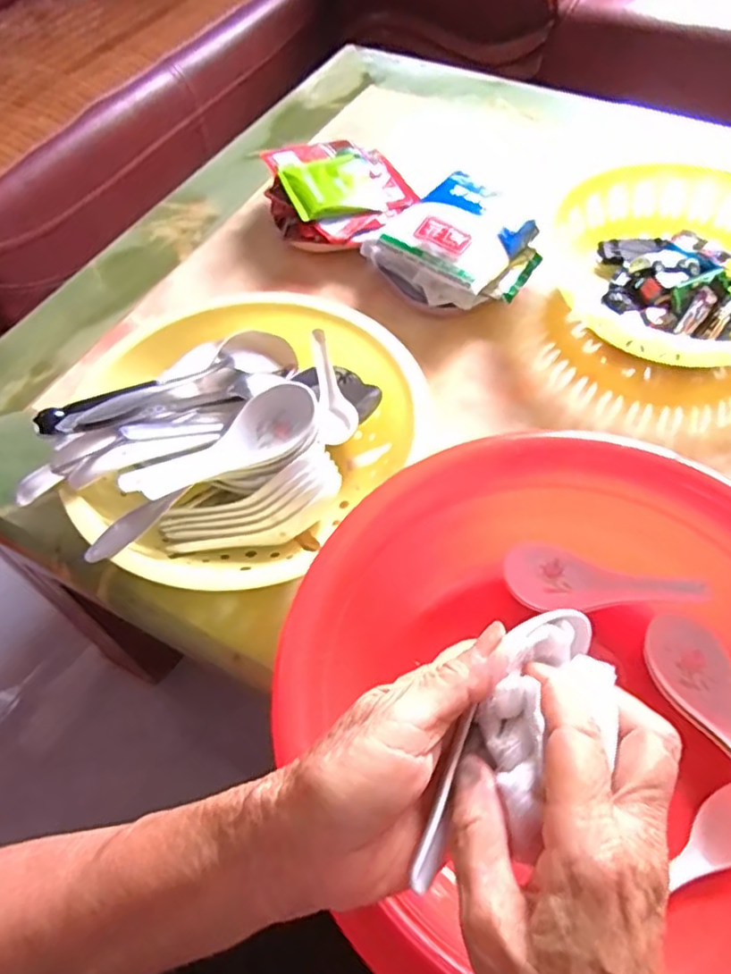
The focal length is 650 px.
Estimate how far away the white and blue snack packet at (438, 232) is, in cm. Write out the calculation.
Opposite edges: (409, 206), (509, 302)
Actual size: about 12.6 cm
Apparent size = sqrt((509 - 409)^2 + (302 - 206)^2) = 139 px
Depth = focal length * actual size / apparent size = 650 * 12.6 / 139 = 58.9 cm
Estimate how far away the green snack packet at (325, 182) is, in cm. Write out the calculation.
Opposite edges: (285, 194), (380, 173)
Actual size: about 9.4 cm
Apparent size = sqrt((380 - 285)^2 + (194 - 173)^2) = 97 px
Depth = focal length * actual size / apparent size = 650 * 9.4 / 97 = 63.0 cm
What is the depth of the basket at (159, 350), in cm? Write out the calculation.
Opposite edges: (37, 400), (430, 400)
Actual size: about 28.9 cm
Apparent size = 430 - 37 = 393 px
Depth = focal length * actual size / apparent size = 650 * 28.9 / 393 = 47.8 cm
